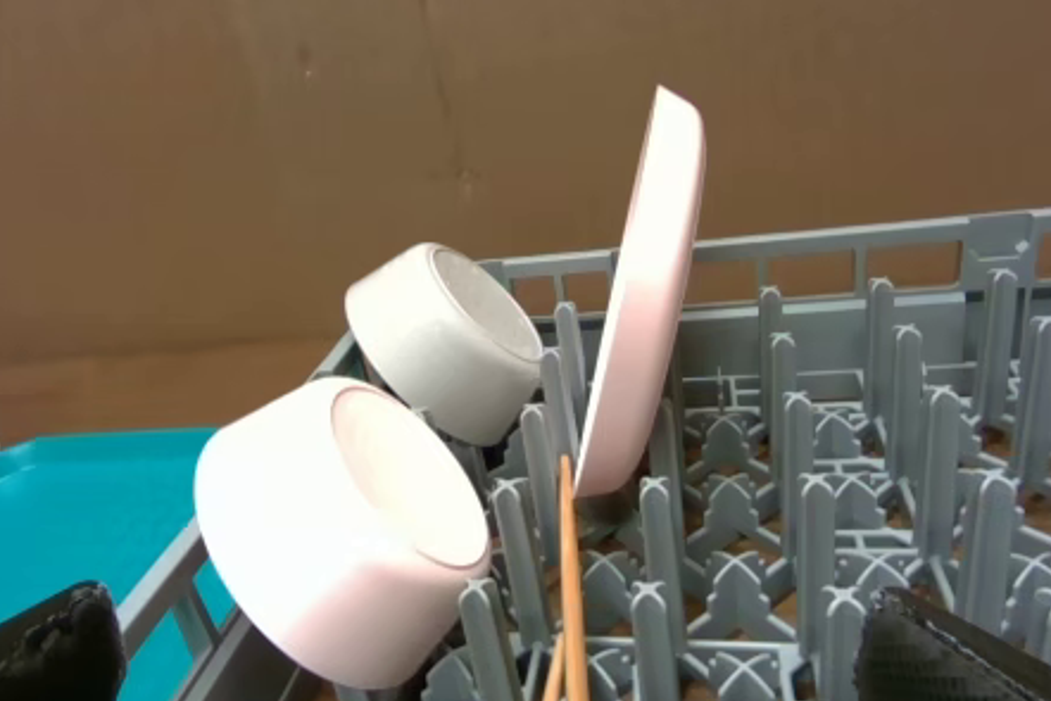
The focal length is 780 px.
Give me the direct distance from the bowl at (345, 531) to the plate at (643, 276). It's about 5.2 inches.
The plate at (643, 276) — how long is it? Probably 6.1 inches.
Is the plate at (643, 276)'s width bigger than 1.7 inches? No.
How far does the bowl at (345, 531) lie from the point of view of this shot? I'd estimate 9.6 inches.
